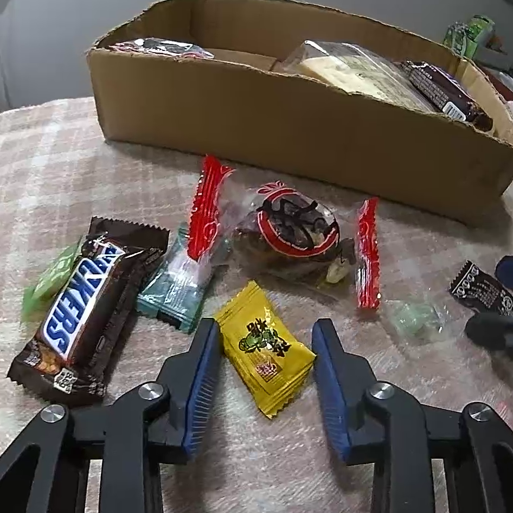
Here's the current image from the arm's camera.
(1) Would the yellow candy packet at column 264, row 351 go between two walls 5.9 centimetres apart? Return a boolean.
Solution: true
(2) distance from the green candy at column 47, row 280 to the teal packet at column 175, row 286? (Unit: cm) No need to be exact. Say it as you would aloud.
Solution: five centimetres
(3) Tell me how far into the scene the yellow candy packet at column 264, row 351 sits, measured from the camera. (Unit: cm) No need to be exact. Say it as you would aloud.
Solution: twelve centimetres
